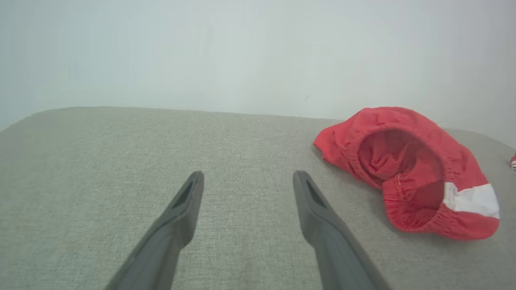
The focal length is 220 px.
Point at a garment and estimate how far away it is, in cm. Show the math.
Location: (411, 171)
Endpoints: (355, 114), (484, 238)
Span in the image = √((484 - 355)² + (238 - 114)²) = 179 px
Real span ≈ 17.9 cm
Distance from the camera = focal length × real span / span in the image = 220 × 17.9 / 179 = 22.0 cm
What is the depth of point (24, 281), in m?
0.155
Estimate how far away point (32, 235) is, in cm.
18.3
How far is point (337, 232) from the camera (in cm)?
7.5
